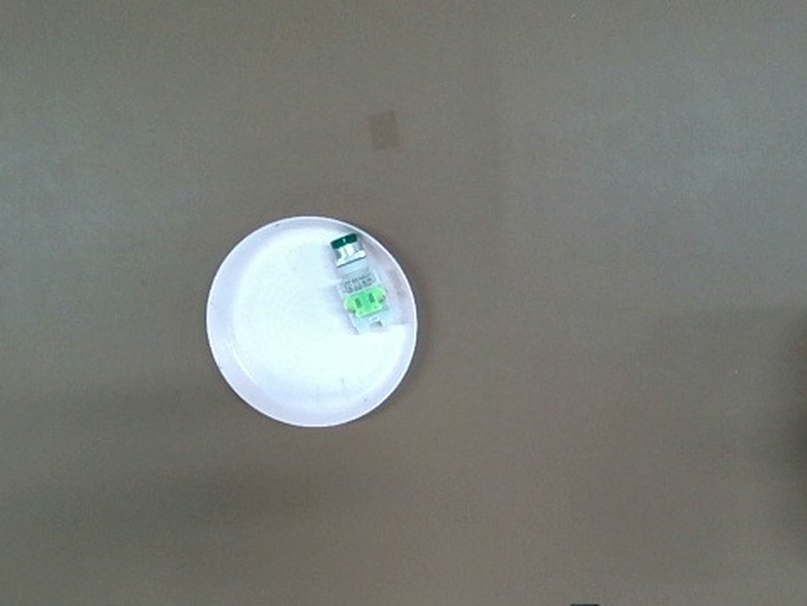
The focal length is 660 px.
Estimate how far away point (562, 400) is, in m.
0.60
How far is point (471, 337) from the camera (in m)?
0.59
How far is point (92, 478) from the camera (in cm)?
62.3
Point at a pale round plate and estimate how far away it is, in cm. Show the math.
Position in the image: (290, 352)
Endpoints: (207, 321), (417, 321)
Apparent size = 417 − 207 = 210 px
True size ≈ 18.6 cm
Distance from the camera = focal length × true size / apparent size = 660 × 18.6 / 210 = 58.5 cm
